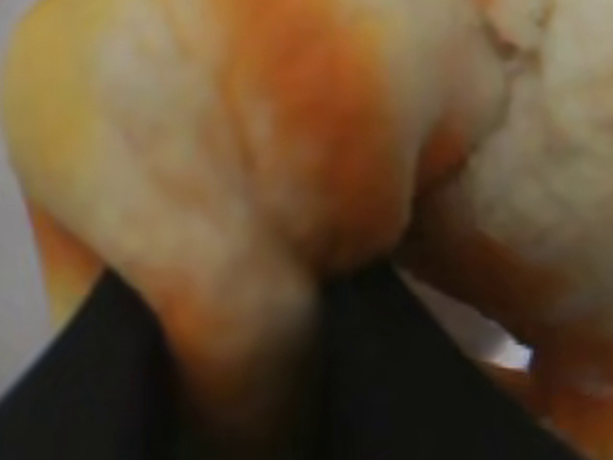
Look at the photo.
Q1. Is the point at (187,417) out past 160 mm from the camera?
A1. no

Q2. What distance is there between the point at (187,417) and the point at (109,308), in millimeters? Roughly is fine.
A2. Roughly 14 mm.

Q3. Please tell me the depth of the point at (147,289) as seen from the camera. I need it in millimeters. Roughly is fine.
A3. Depth: 96 mm.

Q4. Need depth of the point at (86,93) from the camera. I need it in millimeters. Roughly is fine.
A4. Its depth is about 94 mm.

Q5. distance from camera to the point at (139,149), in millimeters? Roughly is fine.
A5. That's 93 mm.

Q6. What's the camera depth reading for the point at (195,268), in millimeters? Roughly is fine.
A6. Close to 93 mm.

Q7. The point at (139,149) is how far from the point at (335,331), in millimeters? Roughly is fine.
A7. Just about 25 mm.

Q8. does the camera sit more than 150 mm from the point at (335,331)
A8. no

